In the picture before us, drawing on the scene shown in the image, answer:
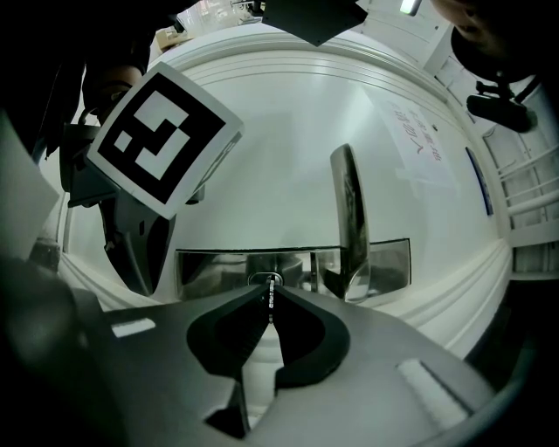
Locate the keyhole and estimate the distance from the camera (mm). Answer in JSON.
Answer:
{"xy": [261, 278], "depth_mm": 134}

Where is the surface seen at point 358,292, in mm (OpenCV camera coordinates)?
(60, 54, 83)

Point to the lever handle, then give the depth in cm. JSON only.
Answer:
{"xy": [349, 222], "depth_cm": 9.1}

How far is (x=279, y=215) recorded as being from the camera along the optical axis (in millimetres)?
161

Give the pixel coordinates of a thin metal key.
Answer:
(271, 299)

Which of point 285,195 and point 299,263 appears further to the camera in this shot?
point 285,195

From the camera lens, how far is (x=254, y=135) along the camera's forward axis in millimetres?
189

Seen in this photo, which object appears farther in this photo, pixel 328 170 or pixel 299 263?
pixel 328 170

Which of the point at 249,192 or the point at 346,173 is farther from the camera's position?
the point at 249,192

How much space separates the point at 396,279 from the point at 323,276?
108 millimetres

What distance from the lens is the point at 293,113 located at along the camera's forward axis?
0.20 m

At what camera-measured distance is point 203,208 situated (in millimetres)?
167

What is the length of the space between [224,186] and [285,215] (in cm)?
9.4

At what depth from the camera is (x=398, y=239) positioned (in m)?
0.15

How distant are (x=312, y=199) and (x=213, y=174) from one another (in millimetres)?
145

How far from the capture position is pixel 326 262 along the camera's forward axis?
13.6 cm

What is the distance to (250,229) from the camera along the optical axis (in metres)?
0.16

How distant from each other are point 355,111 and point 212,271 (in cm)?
37.4

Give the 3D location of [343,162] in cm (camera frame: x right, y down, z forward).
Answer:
(5.4, -4.8, 9.8)

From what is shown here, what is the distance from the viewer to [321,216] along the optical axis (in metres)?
0.16
